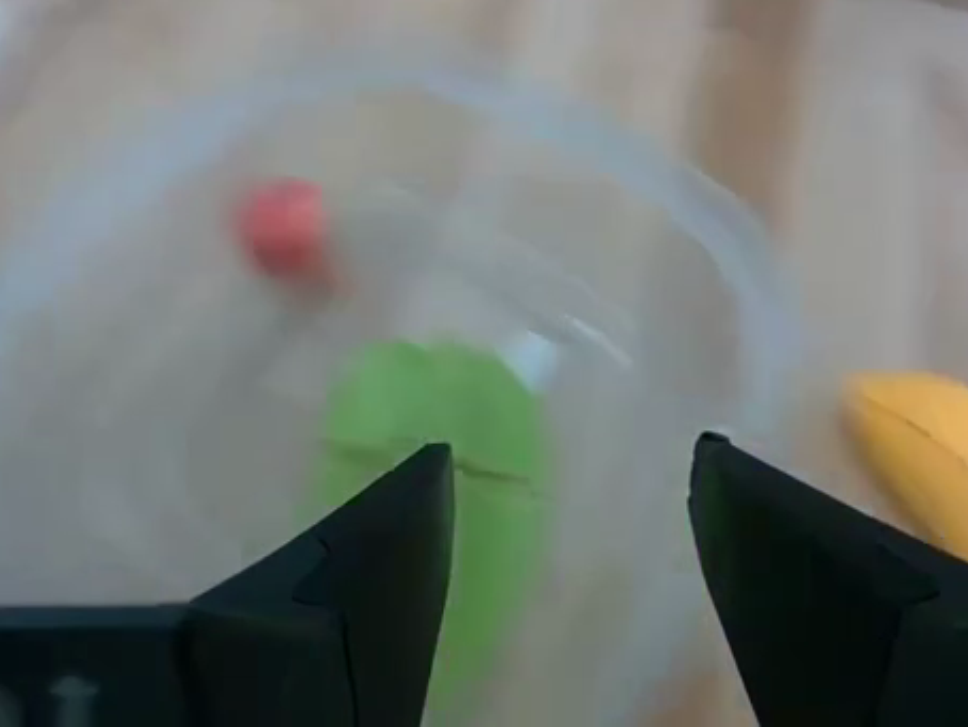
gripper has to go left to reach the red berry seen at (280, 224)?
Yes
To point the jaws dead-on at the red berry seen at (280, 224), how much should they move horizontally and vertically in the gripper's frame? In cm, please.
Left 7.2 cm, then up 2.3 cm
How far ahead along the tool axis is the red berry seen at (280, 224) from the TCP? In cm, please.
9.5 cm
